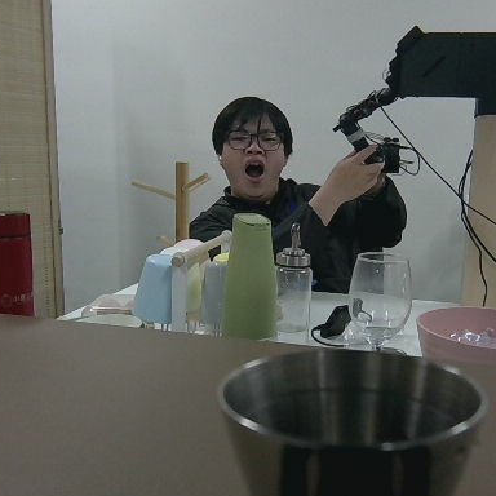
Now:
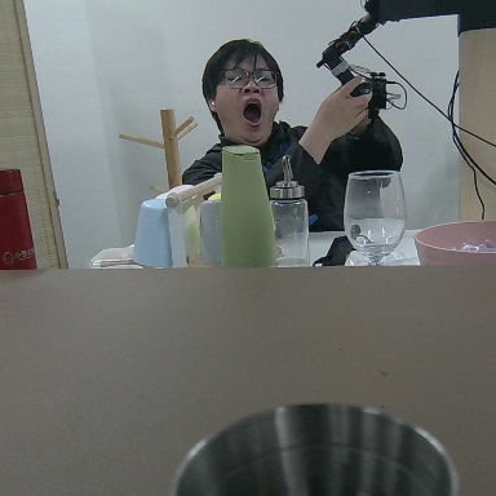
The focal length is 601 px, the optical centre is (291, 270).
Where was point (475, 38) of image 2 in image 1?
[491, 123]
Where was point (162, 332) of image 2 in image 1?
[155, 409]
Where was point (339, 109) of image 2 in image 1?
[351, 174]
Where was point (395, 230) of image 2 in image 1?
[399, 314]
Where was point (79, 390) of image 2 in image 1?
[64, 473]
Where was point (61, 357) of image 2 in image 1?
[49, 429]
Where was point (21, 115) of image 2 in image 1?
[36, 144]
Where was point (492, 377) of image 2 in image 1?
out of view
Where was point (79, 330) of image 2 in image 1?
[71, 396]
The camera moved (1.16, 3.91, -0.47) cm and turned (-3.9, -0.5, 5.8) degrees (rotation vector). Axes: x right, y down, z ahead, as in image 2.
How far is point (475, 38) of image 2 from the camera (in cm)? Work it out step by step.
Same point in image 1: (491, 123)
Lens distortion: small
Corrected for the turn = (491, 123) rotated by (3.9, 0.5, -5.8) degrees = (483, 58)
Disparity in y = 58 − 38 = 20 px
Pixels from centre = 58 − 270 = -212 px
Depth = (focal length × move down − pixels from centre × move ahead) / disparity = (601 × 3.91 − (-212) × (-0.47)) / 20 = (2349.91 − 99.64) / 20 = 2250.27 / 20 = 112.5 cm
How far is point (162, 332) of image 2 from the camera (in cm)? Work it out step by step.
Same point in image 1: (155, 409)
Lens distortion: small
Corrected for the turn = (155, 409) rotated by (3.9, 0.5, -5.8) degrees = (175, 379)
Disparity in y = 379 − 332 = 47 px
Pixels from centre = 379 − 270 = 109 px
Depth = (focal length × move down − pixels from centre × move ahead) / disparity = (601 × 3.91 − 109 × (-0.47)) / 47 = (2349.91 − (-51.23)) / 47 = 2401.14 / 47 = 51.1 cm
